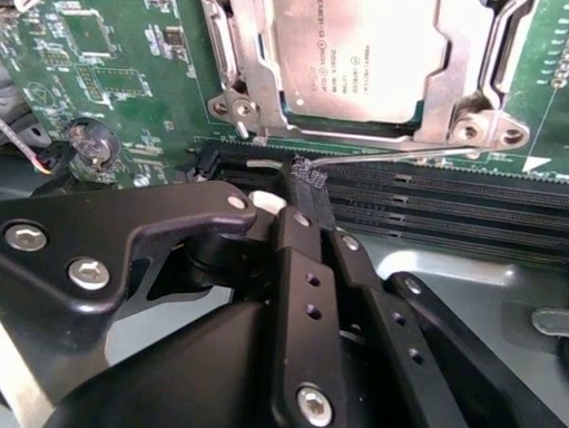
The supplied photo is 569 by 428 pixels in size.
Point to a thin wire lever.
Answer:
(400,155)

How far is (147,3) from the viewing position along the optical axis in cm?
13.3

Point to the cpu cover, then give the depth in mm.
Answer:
[463, 32], 107 mm

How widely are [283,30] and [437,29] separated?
0.128 ft

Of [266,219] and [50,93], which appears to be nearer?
[266,219]

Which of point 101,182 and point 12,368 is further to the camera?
point 101,182

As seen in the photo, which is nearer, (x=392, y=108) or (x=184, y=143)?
(x=392, y=108)

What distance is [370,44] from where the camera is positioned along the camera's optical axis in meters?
0.115

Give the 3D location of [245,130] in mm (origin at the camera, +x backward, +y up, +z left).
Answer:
(-154, 29, 14)

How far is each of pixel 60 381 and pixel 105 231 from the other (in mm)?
28

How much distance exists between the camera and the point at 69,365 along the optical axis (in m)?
0.066

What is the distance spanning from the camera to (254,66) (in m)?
0.131

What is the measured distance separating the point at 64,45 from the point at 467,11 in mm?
135

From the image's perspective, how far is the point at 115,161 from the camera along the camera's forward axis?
0.657 feet

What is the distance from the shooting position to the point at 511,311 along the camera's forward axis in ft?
0.557

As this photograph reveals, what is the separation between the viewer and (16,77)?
6.99 inches

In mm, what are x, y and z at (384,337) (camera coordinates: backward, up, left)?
(-88, -24, -20)

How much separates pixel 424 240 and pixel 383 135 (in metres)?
0.054

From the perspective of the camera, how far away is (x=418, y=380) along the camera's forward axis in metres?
0.079
